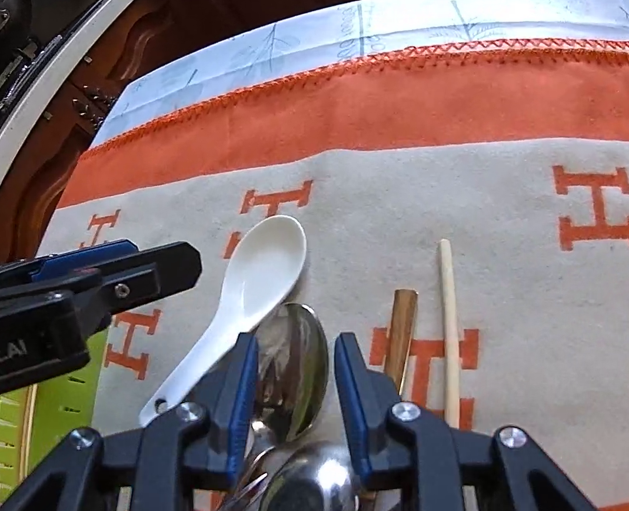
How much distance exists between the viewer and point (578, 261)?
0.125m

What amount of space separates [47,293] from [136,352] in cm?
13.5

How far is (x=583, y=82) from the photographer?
15.5cm

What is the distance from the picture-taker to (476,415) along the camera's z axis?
0.119 meters

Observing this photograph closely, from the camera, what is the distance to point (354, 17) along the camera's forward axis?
268 millimetres

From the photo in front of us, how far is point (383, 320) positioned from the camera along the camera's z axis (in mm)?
151

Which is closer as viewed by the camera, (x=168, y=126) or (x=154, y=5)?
(x=168, y=126)

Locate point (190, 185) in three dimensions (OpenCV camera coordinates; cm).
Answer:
(-8.7, -4.9, 24.0)

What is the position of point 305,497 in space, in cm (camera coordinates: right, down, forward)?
(-0.2, 9.0, 11.3)

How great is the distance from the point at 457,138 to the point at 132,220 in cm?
23.2

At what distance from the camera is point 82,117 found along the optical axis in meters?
0.471

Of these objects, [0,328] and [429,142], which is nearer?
[0,328]

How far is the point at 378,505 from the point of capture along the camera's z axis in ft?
0.378

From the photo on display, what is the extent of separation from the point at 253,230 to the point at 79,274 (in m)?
0.103

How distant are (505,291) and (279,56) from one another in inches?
10.30

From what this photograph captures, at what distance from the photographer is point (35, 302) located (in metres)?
0.065

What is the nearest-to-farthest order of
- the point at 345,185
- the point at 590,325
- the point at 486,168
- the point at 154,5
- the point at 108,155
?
the point at 590,325 < the point at 486,168 < the point at 345,185 < the point at 108,155 < the point at 154,5

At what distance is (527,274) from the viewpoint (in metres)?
0.134

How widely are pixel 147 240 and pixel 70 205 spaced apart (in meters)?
0.170

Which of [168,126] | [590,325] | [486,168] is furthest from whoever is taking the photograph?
[168,126]

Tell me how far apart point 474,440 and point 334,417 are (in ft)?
0.253

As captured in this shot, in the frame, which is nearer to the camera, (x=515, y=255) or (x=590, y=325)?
(x=590, y=325)

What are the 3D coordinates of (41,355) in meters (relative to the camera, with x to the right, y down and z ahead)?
(-0.063, 0.024, 0.064)
